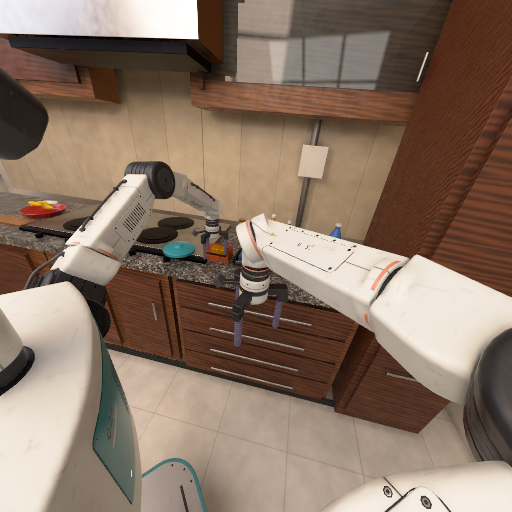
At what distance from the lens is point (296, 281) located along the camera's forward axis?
1.015ft

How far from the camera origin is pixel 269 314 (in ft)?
3.650

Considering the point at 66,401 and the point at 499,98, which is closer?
the point at 66,401

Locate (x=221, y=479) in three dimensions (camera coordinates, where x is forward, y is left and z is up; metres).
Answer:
(1.089, 0.180, -1.165)

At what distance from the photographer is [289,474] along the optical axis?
112.6 cm

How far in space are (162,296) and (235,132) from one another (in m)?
1.244

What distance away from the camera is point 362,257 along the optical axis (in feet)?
0.776

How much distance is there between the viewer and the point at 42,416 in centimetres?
18.2

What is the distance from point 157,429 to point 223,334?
67.6 centimetres

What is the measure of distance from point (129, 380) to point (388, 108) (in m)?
2.323

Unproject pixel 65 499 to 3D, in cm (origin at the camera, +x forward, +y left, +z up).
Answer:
(15.8, 14.4, -18.4)

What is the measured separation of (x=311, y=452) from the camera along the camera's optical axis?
1214mm

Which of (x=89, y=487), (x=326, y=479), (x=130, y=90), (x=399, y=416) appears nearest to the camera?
(x=89, y=487)

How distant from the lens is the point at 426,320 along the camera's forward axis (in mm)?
160

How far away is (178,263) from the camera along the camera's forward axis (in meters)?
1.153

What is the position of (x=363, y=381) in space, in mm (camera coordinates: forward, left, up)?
(1170, -602, -703)

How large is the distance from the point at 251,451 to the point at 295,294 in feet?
3.181

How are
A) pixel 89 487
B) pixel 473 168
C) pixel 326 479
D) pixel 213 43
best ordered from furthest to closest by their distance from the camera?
pixel 326 479 → pixel 213 43 → pixel 473 168 → pixel 89 487

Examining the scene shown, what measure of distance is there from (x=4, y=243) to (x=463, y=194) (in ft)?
7.600

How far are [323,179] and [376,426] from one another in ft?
5.605

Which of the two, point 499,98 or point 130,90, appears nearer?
point 499,98

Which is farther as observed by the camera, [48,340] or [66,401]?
[48,340]

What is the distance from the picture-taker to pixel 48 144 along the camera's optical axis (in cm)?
186.0
